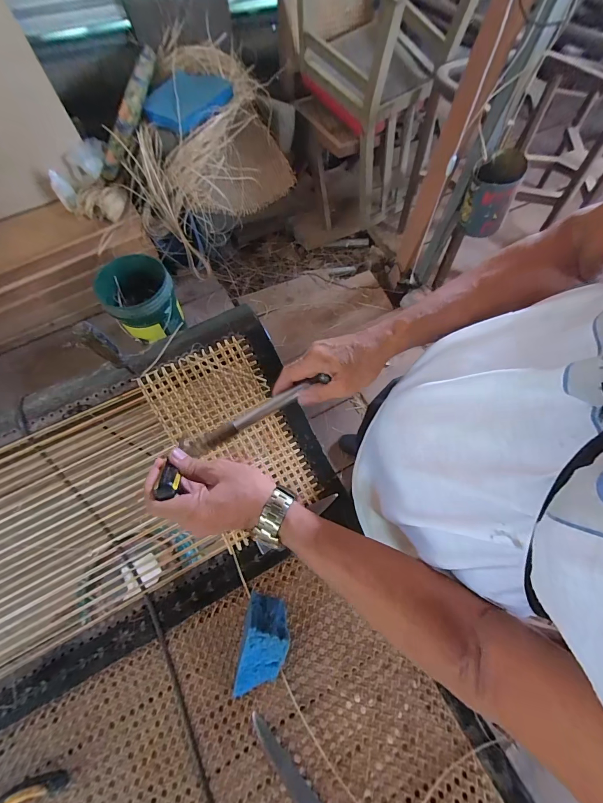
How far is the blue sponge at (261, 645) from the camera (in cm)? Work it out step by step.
Edge pixels: (257, 592), (238, 699)
True size ≈ 13.9 cm
Apparent size = √((257 - 238)² + (699 - 592)²) = 109 px
Focal length ≈ 320 px
Depth = focal length × true size / apparent size = 320 × 13.9 / 109 = 40.8 cm
